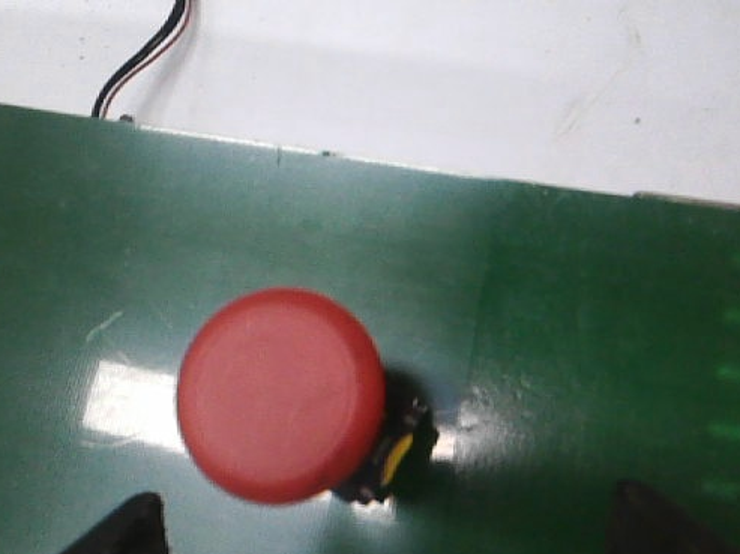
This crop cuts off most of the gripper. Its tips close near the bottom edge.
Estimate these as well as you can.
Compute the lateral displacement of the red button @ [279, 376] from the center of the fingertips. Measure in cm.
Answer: 2.2 cm left
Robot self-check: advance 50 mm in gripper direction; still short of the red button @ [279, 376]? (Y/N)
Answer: N
